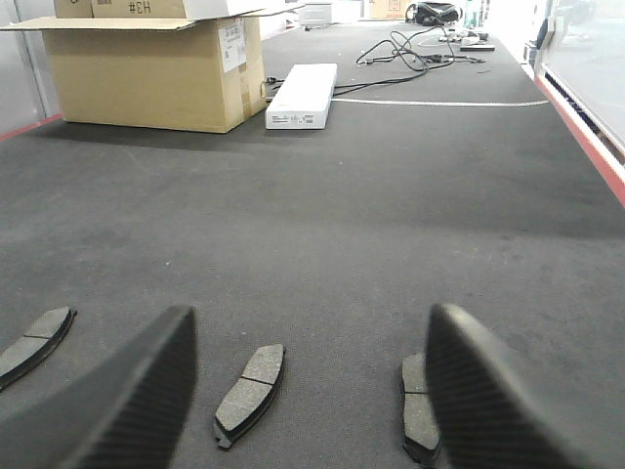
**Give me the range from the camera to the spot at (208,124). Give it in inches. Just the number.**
45

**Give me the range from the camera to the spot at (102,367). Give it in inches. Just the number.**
3

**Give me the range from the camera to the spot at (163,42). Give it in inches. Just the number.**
42

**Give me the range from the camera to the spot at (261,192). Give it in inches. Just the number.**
33

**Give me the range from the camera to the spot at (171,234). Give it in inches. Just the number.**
28

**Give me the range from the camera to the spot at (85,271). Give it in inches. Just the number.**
25

